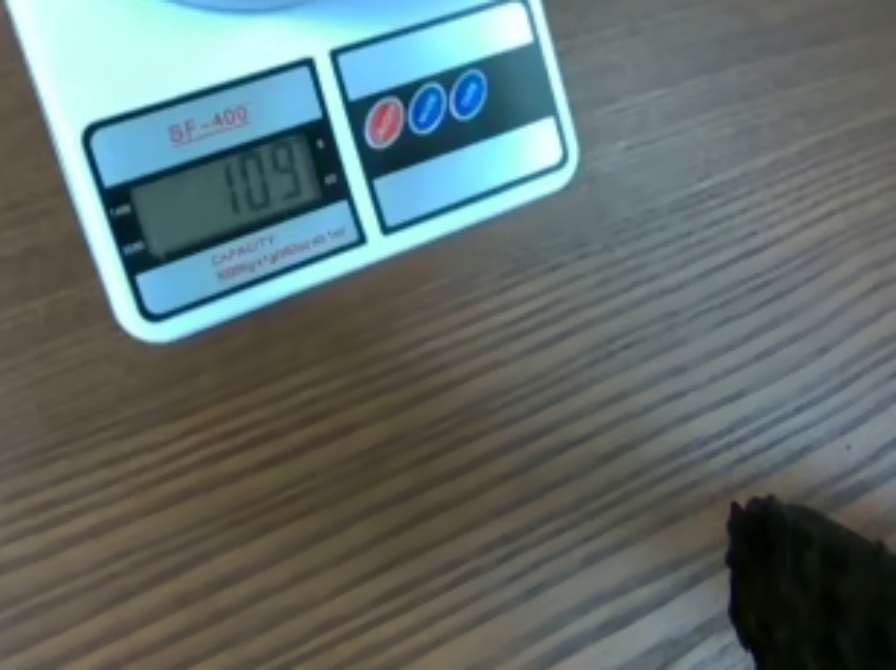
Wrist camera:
Horizontal centring requires the display to move toward the right.
For the display at 242,189 to end up where the scale at 311,123 is, the camera-frame move is 2 centimetres right, 2 centimetres up and 0 centimetres forward.
